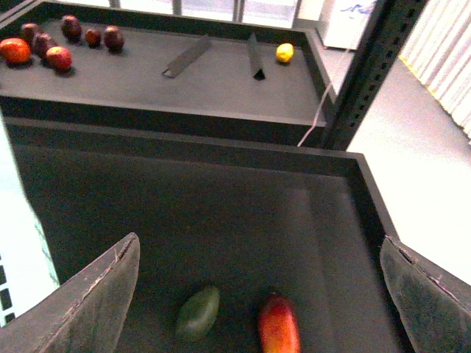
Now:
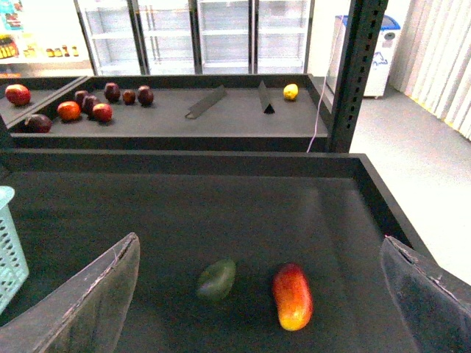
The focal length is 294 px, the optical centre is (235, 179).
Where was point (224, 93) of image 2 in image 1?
[207, 45]
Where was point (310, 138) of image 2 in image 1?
[306, 127]
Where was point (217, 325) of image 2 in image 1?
out of view
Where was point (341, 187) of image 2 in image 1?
[332, 187]
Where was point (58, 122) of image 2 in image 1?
[2, 64]
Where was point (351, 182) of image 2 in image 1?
[343, 182]
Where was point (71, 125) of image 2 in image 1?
[18, 71]
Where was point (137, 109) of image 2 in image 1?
[104, 56]
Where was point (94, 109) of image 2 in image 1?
[48, 53]
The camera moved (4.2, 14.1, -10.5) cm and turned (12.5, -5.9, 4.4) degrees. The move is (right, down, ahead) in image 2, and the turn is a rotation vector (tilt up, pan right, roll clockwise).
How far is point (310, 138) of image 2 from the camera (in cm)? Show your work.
Match in image 1: (306, 127)
Lens distortion: small
Corrected for the turn = (306, 127) rotated by (-12.5, 5.9, -4.4) degrees = (336, 185)
Disparity in y = 185 - 138 = 47 px
Pixels from centre = 185 - 179 = 6 px
Depth = (focal length * move down - pixels from centre * move ahead) / disparity = (294 * 14.1 - 6 * (-10.5)) / 47 = (4145.4 - (-63)) / 47 = 4208.4 / 47 = 89.5 cm
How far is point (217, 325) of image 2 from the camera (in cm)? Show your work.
Match in image 1: out of view, so can't triangulate
Depth ≈ 48.6 cm
